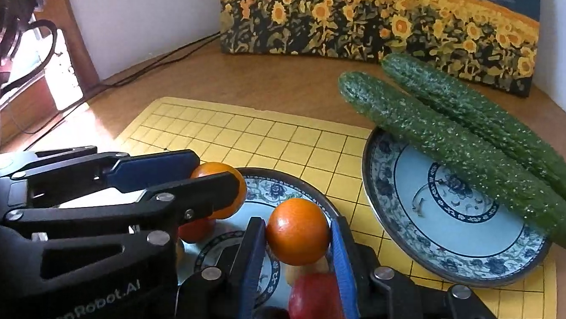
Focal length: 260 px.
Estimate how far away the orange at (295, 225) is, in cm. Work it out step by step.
Actual span ≈ 3.2 cm
Opposite edges: (286, 200), (309, 264)
Span in pixels = sqrt((309 - 286)^2 + (264 - 200)^2) = 68 px
Distance from the camera = focal length * actual span / span in pixels = 260 * 3.2 / 68 = 12.2 cm
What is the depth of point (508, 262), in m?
0.121
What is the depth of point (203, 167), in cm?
14.1
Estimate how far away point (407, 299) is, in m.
0.064
